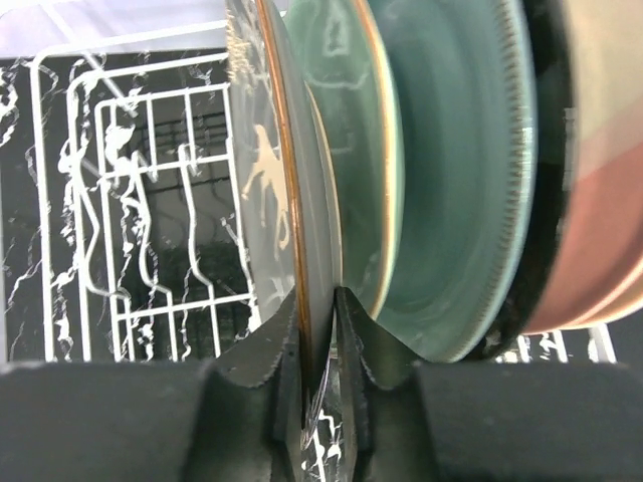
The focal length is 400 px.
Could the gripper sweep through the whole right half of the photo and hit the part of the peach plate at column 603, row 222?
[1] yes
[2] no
[1]

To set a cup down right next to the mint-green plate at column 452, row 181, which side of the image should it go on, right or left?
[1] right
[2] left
[1]

